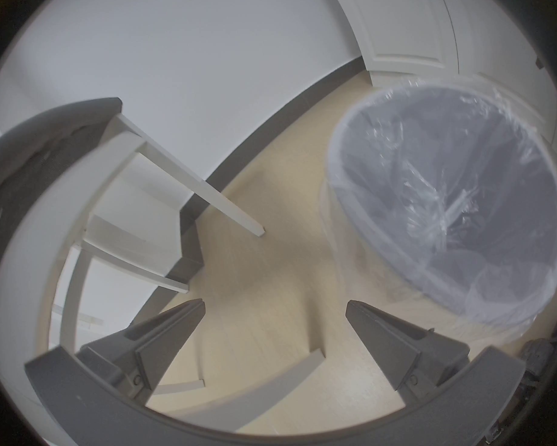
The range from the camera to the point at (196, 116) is 476 mm.
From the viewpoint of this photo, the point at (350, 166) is 119 mm away.
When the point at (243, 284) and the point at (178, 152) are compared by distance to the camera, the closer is the point at (243, 284).
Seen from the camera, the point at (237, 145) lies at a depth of 625 mm.
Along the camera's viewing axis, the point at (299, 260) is 354 mm out.
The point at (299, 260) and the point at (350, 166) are 270 mm apart.
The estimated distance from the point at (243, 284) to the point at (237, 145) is 555 mm.
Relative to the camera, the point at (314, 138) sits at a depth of 547 mm.
